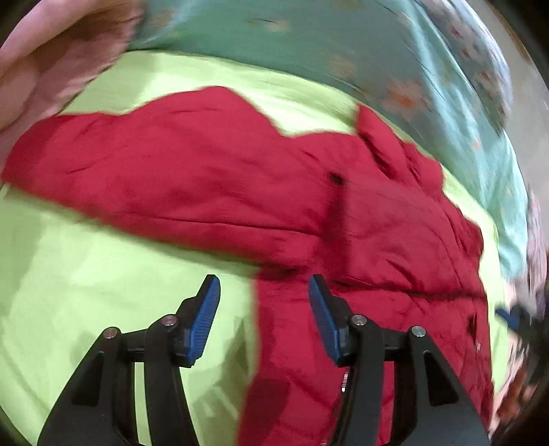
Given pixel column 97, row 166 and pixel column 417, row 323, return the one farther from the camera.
pixel column 417, row 323
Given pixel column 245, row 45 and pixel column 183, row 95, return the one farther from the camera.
pixel column 245, row 45
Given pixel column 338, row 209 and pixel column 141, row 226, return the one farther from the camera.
pixel column 338, row 209
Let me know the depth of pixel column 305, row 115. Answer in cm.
approximately 30.9 cm
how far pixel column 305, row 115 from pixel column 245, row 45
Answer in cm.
approximately 17.6 cm
